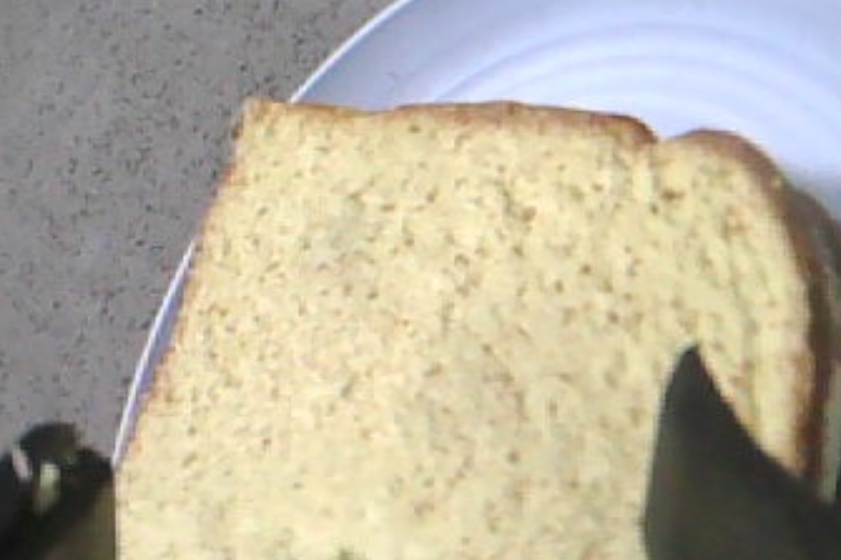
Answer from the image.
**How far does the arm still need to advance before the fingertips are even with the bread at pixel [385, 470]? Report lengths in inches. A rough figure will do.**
3 inches

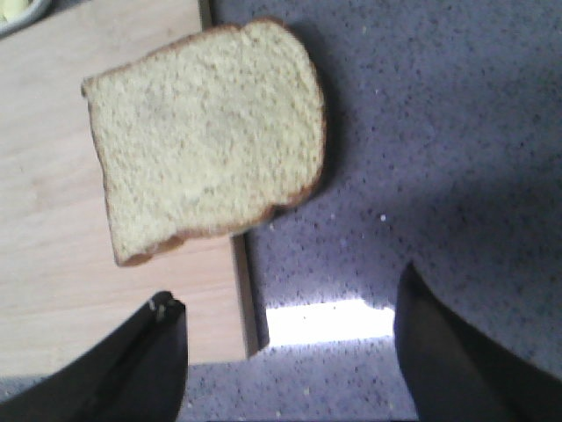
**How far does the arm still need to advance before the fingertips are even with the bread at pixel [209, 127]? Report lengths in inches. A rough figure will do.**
6 inches

